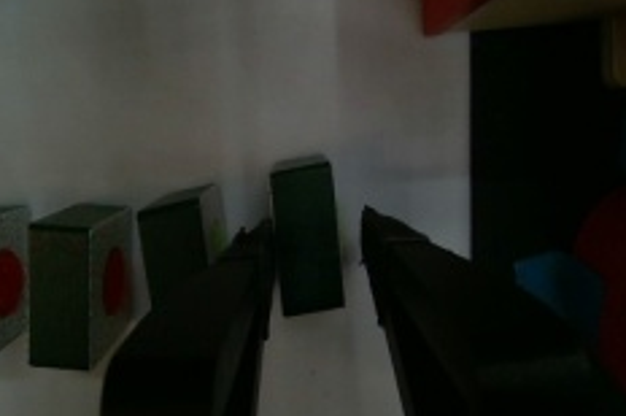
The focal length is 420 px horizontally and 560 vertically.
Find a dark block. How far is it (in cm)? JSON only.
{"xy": [79, 255], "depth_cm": 13.7}
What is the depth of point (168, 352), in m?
0.08
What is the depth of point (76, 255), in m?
0.14
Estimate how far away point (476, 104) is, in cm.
16.7
